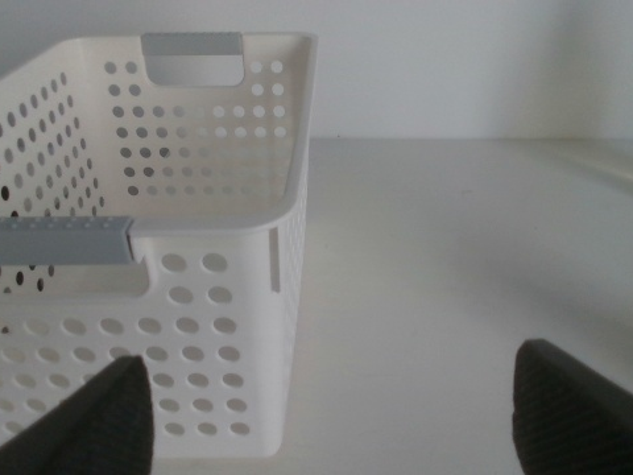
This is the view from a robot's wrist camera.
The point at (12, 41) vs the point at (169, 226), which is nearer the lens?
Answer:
The point at (169, 226)
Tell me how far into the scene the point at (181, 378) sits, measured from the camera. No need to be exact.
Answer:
27 centimeters
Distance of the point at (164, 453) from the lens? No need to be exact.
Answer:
30 centimeters
